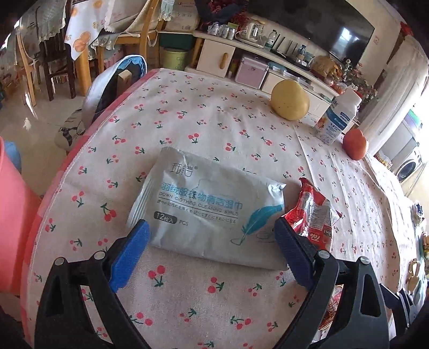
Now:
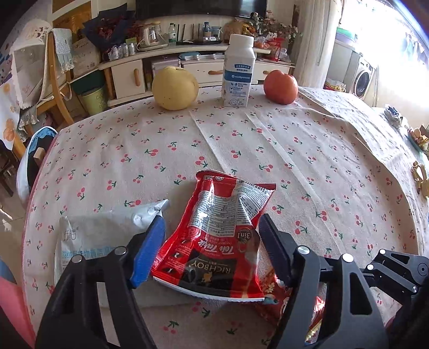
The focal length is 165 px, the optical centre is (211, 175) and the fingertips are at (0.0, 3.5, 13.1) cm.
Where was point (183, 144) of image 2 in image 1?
[289, 149]
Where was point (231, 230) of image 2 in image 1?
[320, 226]
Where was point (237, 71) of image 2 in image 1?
[340, 118]
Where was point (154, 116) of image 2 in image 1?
[266, 111]
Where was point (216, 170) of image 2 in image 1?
[311, 183]
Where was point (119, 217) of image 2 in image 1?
[254, 179]
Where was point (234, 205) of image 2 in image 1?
[324, 211]
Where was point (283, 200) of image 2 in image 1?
[339, 226]
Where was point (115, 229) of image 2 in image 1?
[247, 188]
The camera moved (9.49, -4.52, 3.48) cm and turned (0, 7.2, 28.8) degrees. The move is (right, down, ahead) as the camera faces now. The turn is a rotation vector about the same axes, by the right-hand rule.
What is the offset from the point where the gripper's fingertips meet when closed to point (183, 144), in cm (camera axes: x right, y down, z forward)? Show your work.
In image 1: (289, 149)
Lens distortion: too large to triangulate
Depth by eye ≈ 20.9 cm
Right of the camera ≈ -3.7 cm
Down from the camera ≈ -4.0 cm
Offset = (right, down, depth) - fingertips = (-3.7, -4.0, 20.9) - (0.0, 3.5, 13.1) = (-3.7, -7.5, 7.8) cm
If I closed now, would that point be between the fingertips? no
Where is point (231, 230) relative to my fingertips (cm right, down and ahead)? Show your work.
In image 1: (320, 226)
Lens distortion: too large to triangulate
Depth by eye ≈ 11.5 cm
Right of the camera ≈ 1.4 cm
Down from the camera ≈ 4.0 cm
Offset = (right, down, depth) - fingertips = (1.4, 4.0, 11.5) - (0.0, 3.5, 13.1) = (1.4, 0.5, -1.6) cm
If I closed now, would that point be between the fingertips? yes
